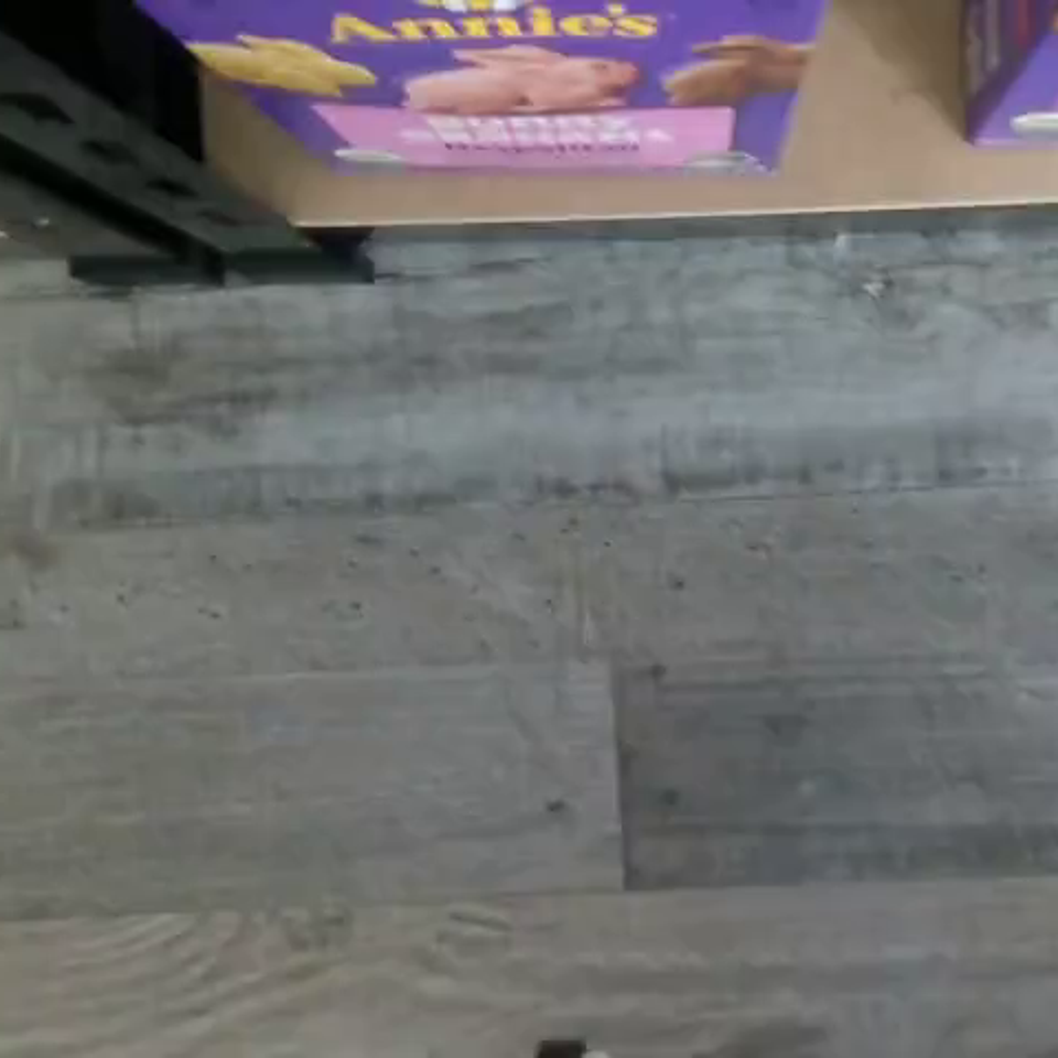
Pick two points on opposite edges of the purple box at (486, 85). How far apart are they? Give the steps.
Real size: about 13.2 cm
Edge pixels: (241, 85), (799, 85)
Apparent size = 799 - 241 = 558 px
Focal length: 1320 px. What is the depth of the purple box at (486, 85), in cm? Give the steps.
Distance from the camera = focal length * real size / apparent size = 1320 * 13.2 / 558 = 31.2 cm
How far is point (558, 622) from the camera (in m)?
0.488
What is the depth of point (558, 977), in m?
0.491
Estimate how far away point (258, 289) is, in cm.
49.0
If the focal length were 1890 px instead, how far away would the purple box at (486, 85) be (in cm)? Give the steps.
Distance from the camera = focal length * real size / apparent size = 1890 * 13.2 / 558 = 44.7 cm
